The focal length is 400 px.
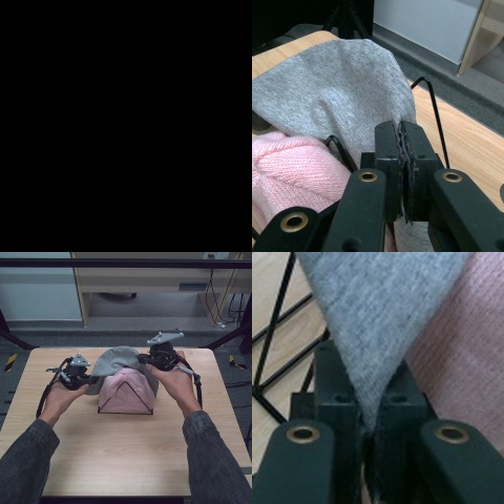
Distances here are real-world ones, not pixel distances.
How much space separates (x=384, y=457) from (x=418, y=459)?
10 mm

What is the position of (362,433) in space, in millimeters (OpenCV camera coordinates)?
(-4, 11, 83)

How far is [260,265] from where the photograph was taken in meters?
0.280

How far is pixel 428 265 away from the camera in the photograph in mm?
80

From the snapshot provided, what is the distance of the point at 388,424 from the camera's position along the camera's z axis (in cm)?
8.0

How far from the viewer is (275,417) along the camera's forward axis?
22.6cm

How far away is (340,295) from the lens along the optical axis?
0.080m

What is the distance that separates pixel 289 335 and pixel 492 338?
175 mm

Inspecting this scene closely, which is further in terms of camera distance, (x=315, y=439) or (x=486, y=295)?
(x=486, y=295)

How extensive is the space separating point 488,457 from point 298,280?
23.7 centimetres

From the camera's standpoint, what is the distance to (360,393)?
8.4 centimetres

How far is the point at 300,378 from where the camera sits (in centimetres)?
24.0

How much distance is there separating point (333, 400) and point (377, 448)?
1.3 cm

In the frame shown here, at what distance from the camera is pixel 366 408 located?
8.4 centimetres

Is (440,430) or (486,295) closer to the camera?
(440,430)

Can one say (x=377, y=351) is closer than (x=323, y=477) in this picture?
No

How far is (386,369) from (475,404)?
0.099 ft

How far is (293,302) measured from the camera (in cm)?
26.7

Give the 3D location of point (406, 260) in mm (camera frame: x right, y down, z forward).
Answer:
(5, -24, 80)

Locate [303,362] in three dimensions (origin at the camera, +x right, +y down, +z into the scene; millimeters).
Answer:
(-47, -10, 246)

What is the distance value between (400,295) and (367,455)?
0.113 feet
